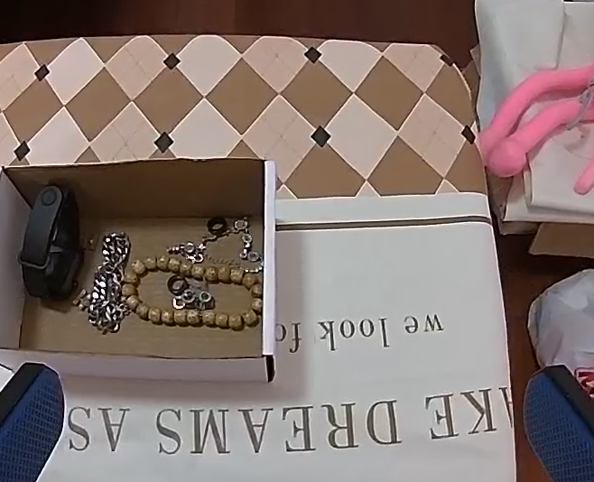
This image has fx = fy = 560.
Is point (56, 172) more than 20 centimeters from where the picture was taken?
(A) Yes
(B) No
A
How far is the black wristband @ (49, 242) from me, looking through this camera?
(A) 215.3 centimeters
(B) 114.6 centimeters
(C) 61.0 centimeters
(D) 32.5 centimeters
D
distance the black wristband @ (49, 242) and the cloth-covered table @ (387, 282)
(A) 48.5 centimeters
(B) 22.4 centimeters
B
Tell me how far it is between point (32, 14) and point (539, 34).
(A) 419.5 centimeters
(B) 168.0 centimeters
(C) 106.3 centimeters
(D) 265.4 centimeters
C
What's the camera depth reading for the cloth-covered table @ (387, 282)?
(A) 23.1 centimeters
(B) 37.6 centimeters
(C) 14.3 centimeters
(D) 61.1 centimeters
B
